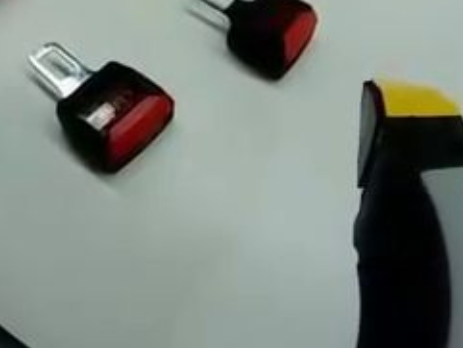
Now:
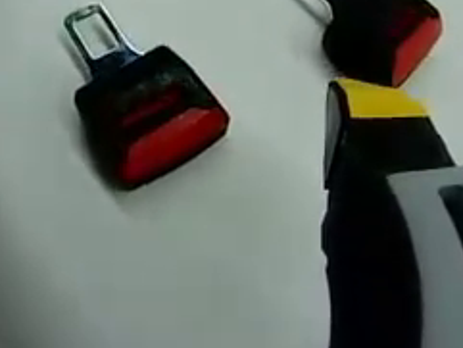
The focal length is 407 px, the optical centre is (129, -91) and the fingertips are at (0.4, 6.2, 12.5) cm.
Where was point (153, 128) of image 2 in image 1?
[123, 119]
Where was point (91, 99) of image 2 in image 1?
[70, 109]
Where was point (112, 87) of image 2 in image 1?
[84, 96]
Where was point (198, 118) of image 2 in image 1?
[153, 104]
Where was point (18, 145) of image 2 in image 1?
[14, 159]
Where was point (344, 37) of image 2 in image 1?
[242, 35]
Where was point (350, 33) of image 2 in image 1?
[245, 32]
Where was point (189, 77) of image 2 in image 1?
[139, 78]
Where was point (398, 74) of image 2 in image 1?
[288, 57]
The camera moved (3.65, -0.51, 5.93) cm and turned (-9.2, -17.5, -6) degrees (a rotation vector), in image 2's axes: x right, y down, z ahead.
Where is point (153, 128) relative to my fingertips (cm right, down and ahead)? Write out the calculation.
Same point in image 1: (123, 119)
Lens distortion: significant, but it mostly cancels in the depth
Corrected for the turn = (123, 119) rotated by (9.2, 17.5, 6) degrees = (228, 52)
Disparity in y = 52 - 128 = -76 px
Pixels from centre = 52 - (-91) = 143 px
Depth = (focal length * move down - pixels from centre * move ahead) / disparity = (407 * (-0.51) - 143 * 5.93) / (-76) = (-207.57 - 847.99) / (-76) = -1055.56 / (-76) = 13.9 cm
Right of the camera ≈ 0.9 cm
Down from the camera ≈ 8.4 cm
Offset = (right, down, depth) - fingertips = (0.9, 8.4, 13.9) - (0.4, 6.2, 12.5) = (0.5, 2.2, 1.4) cm
Between the fingers? no
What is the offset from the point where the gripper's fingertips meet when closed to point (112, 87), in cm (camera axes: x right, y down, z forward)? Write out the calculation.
Same point in image 1: (84, 96)
Lens distortion: too large to triangulate
Depth by eye ≈ 14.7 cm
Right of the camera ≈ -0.7 cm
Down from the camera ≈ 6.9 cm
Offset = (right, down, depth) - fingertips = (-0.7, 6.9, 14.7) - (0.4, 6.2, 12.5) = (-1.1, 0.7, 2.2) cm
Between the fingers? no
